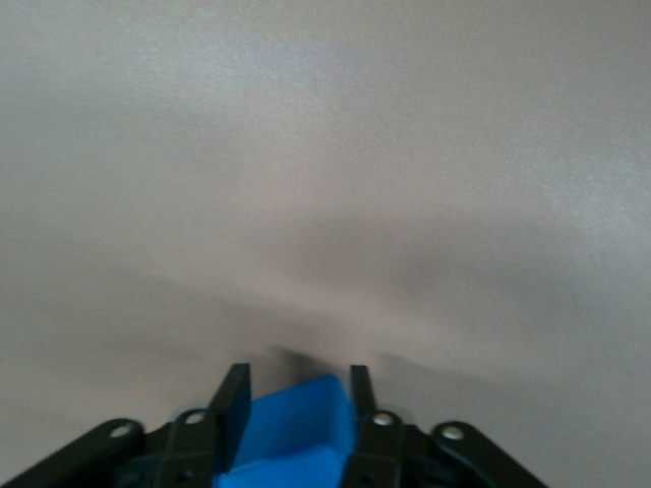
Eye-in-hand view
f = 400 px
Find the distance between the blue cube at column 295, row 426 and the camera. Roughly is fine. Around 15 cm.
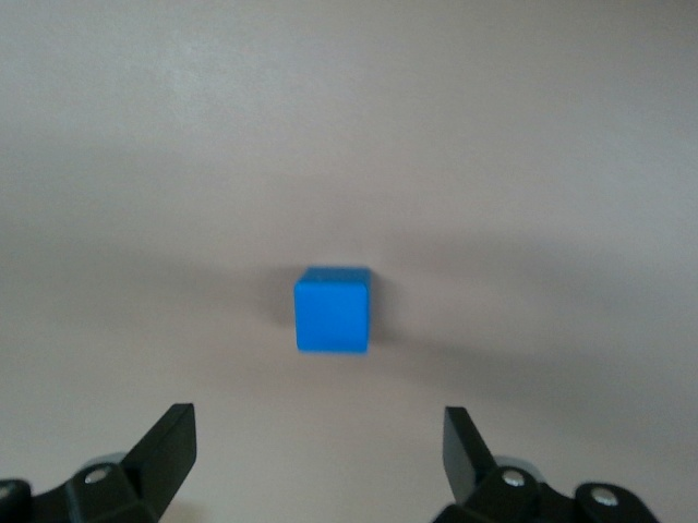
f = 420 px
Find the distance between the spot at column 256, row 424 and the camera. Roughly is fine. Around 37 cm.
